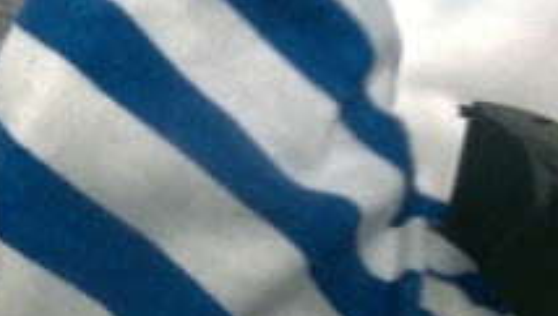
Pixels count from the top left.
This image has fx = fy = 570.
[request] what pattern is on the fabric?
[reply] It has wide blue and white stripes.
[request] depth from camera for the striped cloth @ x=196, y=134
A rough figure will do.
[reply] 6cm.
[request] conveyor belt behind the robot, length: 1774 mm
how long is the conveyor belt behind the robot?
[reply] 1774 mm
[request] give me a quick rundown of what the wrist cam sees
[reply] A blue and white striped cloth takes up most of the view, with some folds along its right side. A dark, blocky part comes in from the right edge, likely the gripper. Behind it is a bright, whitish surface, and the image is a bit blurry.
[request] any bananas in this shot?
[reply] No, none in view.
